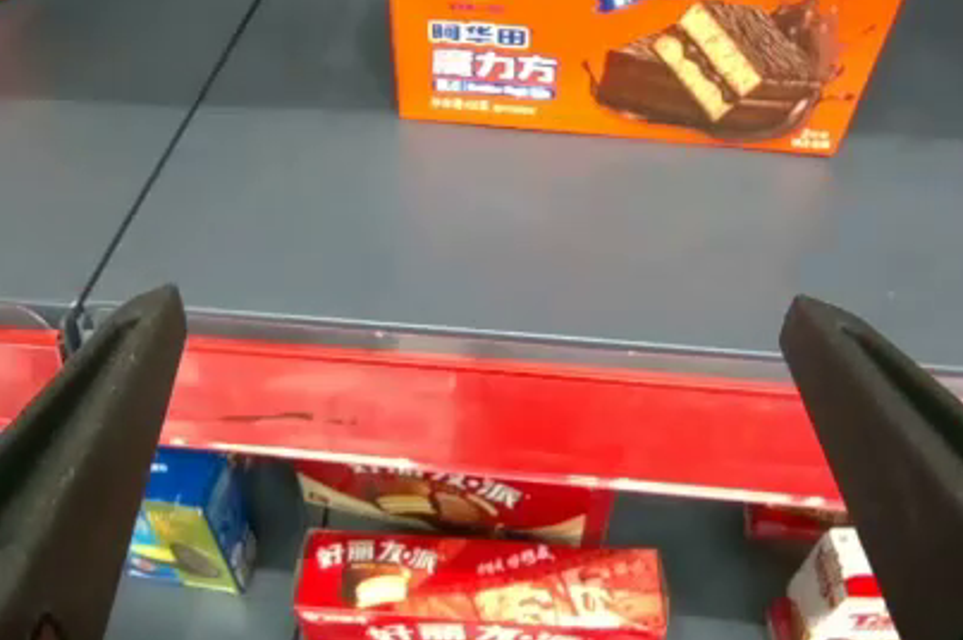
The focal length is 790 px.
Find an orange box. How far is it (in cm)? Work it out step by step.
Pixel: (643, 29)
Edge pixels: (393, 33), (887, 33)
Span in pixels = 887 - 393 = 494 px
Physical span ≈ 17.2 cm
Distance = focal length × physical span / span in pixels = 790 × 17.2 / 494 = 27.5 cm
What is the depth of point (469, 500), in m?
0.57
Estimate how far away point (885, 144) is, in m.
0.30
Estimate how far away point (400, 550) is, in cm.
50.0
